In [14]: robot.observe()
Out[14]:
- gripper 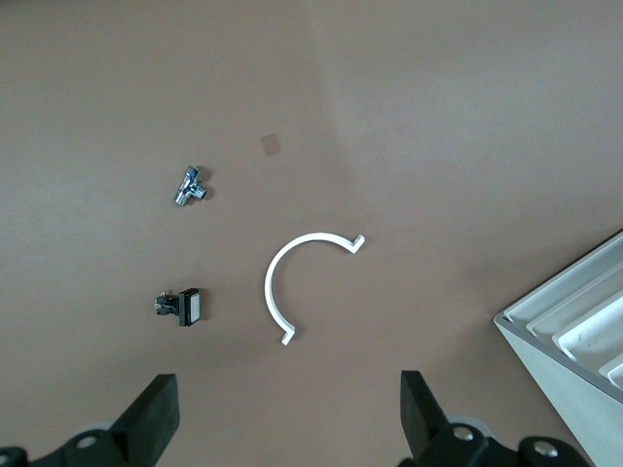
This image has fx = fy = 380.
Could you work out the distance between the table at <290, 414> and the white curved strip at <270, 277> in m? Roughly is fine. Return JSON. {"answer_m": 0.22}
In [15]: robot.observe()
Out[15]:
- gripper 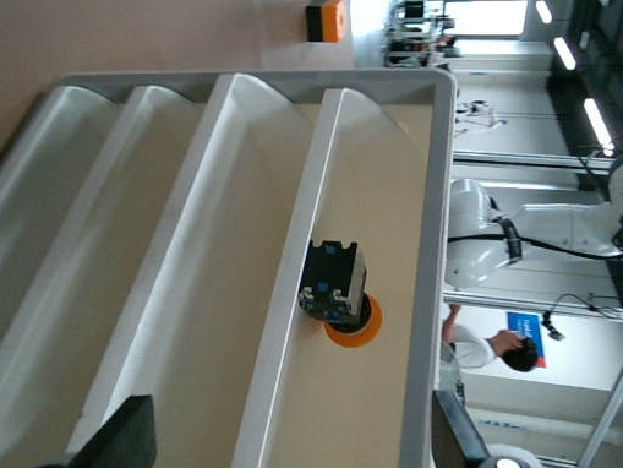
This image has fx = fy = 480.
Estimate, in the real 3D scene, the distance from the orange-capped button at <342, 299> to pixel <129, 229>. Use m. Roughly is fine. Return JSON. {"answer_m": 0.14}
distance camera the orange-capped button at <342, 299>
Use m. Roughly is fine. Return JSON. {"answer_m": 0.23}
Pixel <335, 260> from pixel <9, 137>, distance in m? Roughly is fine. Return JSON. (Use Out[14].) {"answer_m": 0.51}
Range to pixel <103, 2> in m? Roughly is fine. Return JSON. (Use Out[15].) {"answer_m": 0.40}
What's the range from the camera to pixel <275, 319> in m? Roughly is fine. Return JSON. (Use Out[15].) {"answer_m": 0.22}
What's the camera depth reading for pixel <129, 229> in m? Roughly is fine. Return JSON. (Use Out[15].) {"answer_m": 0.28}
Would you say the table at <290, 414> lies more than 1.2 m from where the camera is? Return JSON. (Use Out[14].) {"answer": false}
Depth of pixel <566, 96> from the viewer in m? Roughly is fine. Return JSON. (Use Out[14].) {"answer_m": 0.55}
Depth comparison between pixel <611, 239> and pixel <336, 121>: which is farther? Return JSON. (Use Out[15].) {"answer": "pixel <611, 239>"}
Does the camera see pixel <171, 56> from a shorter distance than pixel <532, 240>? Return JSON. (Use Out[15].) {"answer": true}
